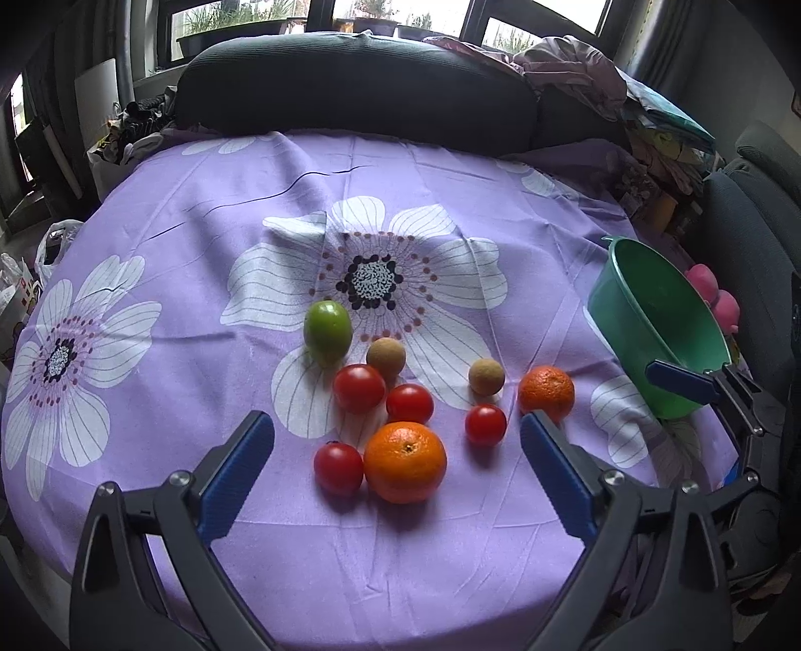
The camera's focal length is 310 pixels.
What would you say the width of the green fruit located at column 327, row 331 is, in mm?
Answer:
33mm
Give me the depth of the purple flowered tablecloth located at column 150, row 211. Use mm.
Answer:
259mm
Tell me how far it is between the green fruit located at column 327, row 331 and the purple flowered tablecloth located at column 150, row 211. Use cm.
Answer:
30.3cm
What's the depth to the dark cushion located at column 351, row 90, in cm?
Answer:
42.5cm
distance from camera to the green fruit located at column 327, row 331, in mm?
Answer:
191mm
